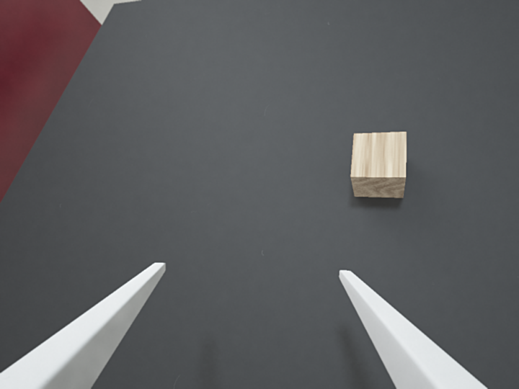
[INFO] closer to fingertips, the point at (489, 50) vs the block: the block
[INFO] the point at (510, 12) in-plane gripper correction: 8.6 inches to the right, 7.0 inches up
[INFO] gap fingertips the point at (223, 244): 4.6 inches
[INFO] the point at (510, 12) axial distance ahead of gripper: 5.4 inches
